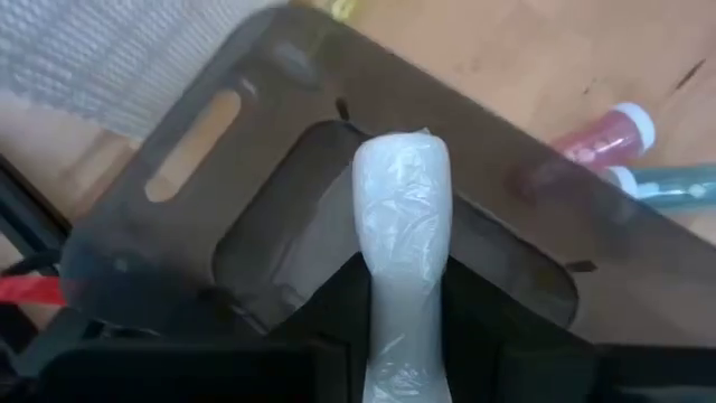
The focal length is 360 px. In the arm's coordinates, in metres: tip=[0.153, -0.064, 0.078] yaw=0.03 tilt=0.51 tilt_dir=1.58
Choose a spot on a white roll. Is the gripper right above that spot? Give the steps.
White roll: pixel (401, 161)
Spot straight below the gripper: (394, 267)
Error right in the image ≈ 0.000 m
Error up in the image ≈ 0.026 m
Image right, in the arm's axes = (cos(yaw), sin(yaw)) = (cos(0.03), sin(0.03)) = (1.000, 0.030)
Image up, in the arm's axes = (-sin(yaw), cos(yaw)) = (-0.030, 1.000)
Move = error right × image right + error up × image up = 0.000 × (1.000, 0.030) + 0.026 × (-0.030, 1.000) = (-0.001, 0.026) m
Target = tip + move = (0.153, -0.064) + (-0.001, 0.026) = (0.152, -0.038) m
Distance to move = √((-0.001)² + 0.026²) = 0.026 m
Lined up (within 0.02 m)? 0.026 ≥ 0.02, so no
